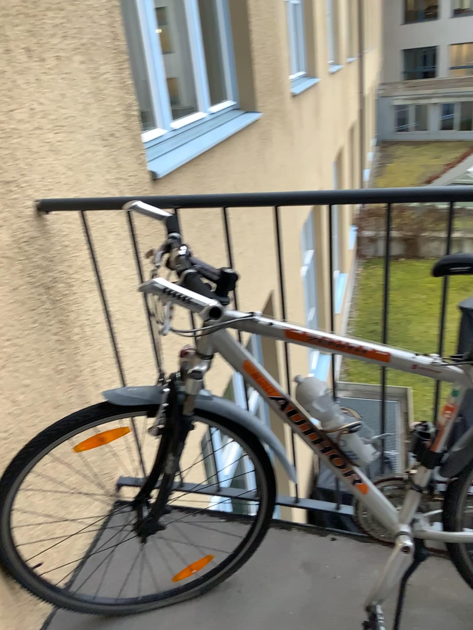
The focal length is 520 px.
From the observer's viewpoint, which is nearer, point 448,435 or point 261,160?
point 448,435

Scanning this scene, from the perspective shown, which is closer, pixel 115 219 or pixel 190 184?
pixel 115 219

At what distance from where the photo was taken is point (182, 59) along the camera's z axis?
277 cm

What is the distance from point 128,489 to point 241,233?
94.7 inches

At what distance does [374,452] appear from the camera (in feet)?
3.74

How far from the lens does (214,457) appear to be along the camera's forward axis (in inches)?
52.6

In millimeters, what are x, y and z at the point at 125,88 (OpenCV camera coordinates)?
(-370, -742, 1765)

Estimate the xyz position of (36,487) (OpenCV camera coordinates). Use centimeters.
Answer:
(-52, 47, 138)

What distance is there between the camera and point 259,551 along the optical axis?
1505 millimetres

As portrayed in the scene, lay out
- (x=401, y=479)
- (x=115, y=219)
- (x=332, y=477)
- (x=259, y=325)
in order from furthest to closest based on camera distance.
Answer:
1. (x=115, y=219)
2. (x=332, y=477)
3. (x=401, y=479)
4. (x=259, y=325)

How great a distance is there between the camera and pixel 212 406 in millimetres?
1163

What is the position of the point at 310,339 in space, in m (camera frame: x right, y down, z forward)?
(0.16, 0.07, 1.09)

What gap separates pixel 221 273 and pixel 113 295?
2.44ft

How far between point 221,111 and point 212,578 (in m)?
2.66

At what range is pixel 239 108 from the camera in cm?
351

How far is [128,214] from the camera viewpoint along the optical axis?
1.22 meters

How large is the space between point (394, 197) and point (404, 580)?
2.99 ft

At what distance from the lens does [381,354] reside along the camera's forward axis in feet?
3.62

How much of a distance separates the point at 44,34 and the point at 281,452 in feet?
4.02

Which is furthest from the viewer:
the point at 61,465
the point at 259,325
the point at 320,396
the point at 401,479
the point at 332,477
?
the point at 61,465

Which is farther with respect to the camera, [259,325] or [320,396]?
[320,396]

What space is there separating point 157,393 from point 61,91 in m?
0.89

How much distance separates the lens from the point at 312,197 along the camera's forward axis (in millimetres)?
1173
